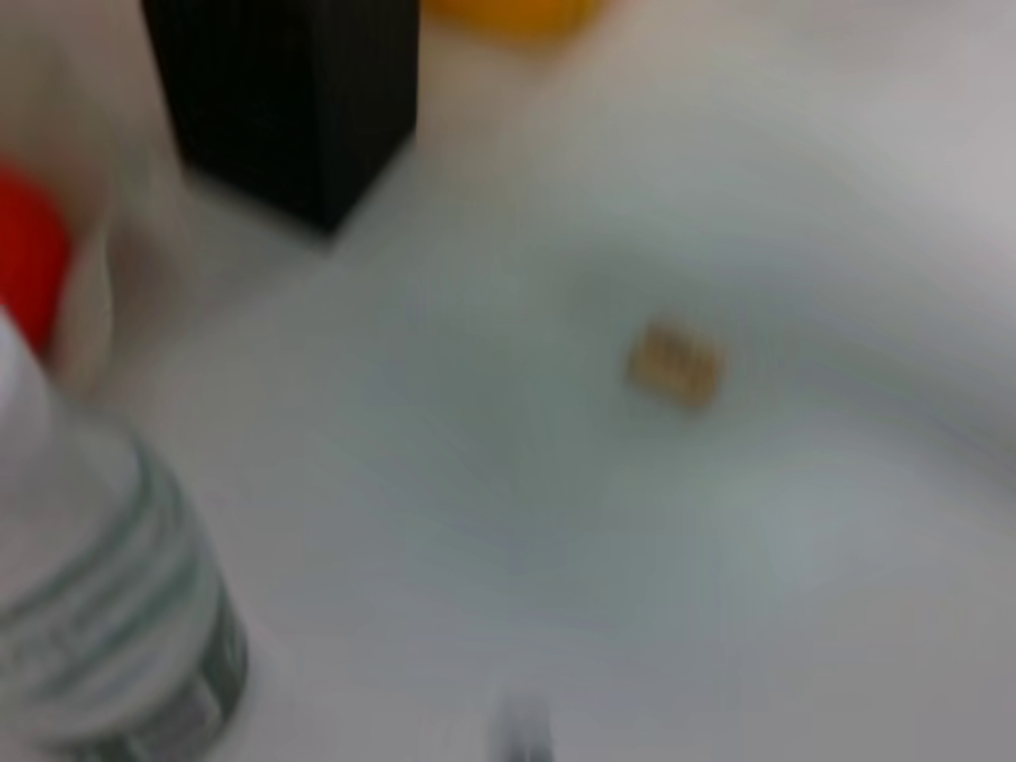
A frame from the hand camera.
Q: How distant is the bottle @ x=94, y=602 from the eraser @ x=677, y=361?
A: 8.9 inches
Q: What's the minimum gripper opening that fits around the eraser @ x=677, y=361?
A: 1.4 inches
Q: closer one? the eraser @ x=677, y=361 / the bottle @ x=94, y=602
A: The bottle
